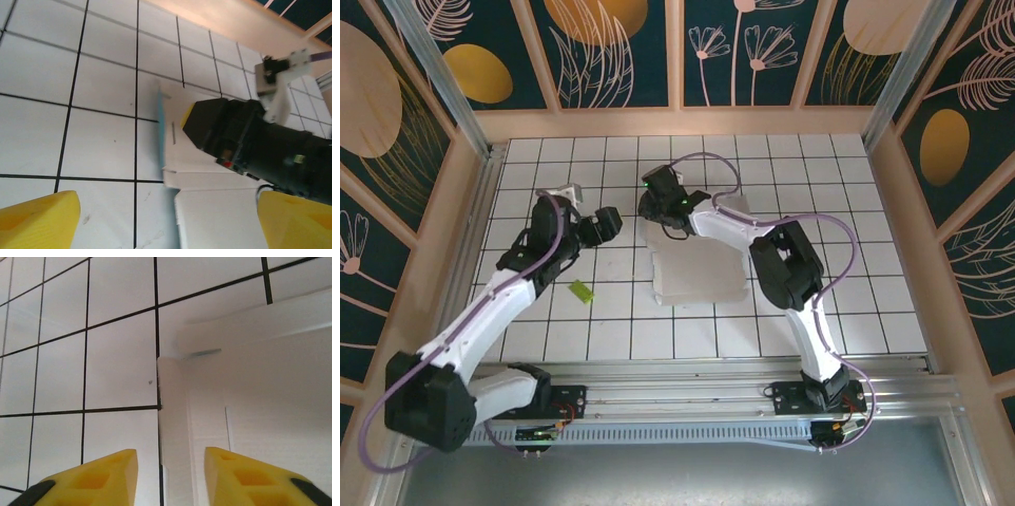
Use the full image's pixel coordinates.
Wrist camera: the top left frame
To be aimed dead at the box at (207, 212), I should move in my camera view down.
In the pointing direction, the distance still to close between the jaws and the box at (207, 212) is 161 mm.
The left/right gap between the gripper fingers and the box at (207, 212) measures 66 mm to the right.
